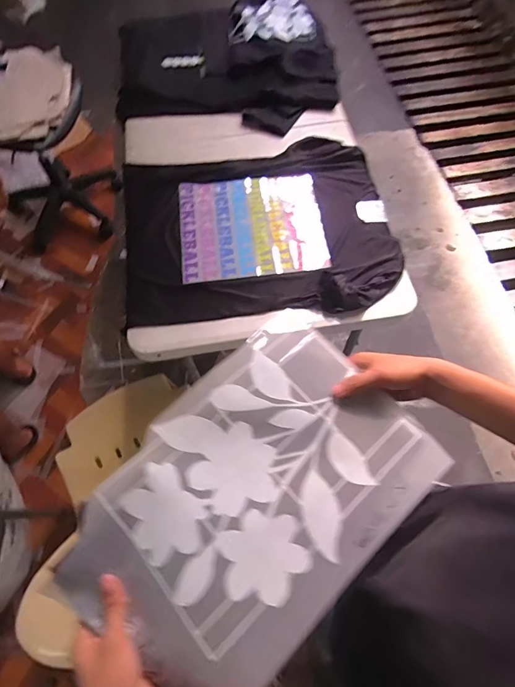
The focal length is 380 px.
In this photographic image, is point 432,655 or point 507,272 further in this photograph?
point 507,272

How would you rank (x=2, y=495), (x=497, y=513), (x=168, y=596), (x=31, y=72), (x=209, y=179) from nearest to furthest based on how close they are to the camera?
1. (x=497, y=513)
2. (x=168, y=596)
3. (x=209, y=179)
4. (x=2, y=495)
5. (x=31, y=72)

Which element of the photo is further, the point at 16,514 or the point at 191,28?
the point at 191,28

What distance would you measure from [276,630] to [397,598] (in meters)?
0.126

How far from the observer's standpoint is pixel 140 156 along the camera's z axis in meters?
1.017

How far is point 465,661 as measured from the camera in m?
0.254

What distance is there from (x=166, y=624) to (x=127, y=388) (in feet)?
2.333

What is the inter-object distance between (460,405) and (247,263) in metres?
0.523

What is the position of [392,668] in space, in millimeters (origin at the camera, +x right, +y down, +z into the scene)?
(125, 300, 347)

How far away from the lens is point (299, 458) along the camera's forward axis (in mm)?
447

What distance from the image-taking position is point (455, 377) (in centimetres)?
44.8

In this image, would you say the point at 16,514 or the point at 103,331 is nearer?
the point at 16,514

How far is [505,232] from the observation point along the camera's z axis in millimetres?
1778

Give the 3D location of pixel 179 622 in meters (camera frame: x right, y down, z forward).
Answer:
(-0.079, 0.284, 0.382)

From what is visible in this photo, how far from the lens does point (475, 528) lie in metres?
0.342

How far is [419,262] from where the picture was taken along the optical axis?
5.553 feet

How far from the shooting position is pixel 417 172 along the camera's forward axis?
1.853 metres

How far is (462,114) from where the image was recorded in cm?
215.9

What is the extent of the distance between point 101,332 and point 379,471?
136.5cm

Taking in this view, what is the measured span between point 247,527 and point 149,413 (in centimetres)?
67.1

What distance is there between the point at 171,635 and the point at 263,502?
0.513ft

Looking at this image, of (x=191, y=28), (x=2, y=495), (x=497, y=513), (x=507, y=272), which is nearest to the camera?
(x=497, y=513)

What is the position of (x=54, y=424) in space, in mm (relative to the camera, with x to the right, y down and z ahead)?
(-777, 309, 1435)
